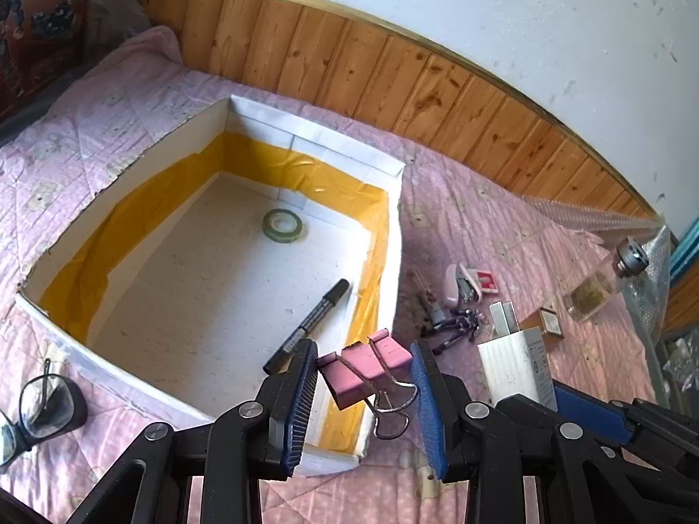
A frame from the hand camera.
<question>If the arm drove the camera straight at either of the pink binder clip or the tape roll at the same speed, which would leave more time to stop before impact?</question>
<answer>the tape roll</answer>
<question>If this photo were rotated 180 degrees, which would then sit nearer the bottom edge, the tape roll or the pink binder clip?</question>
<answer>the tape roll</answer>
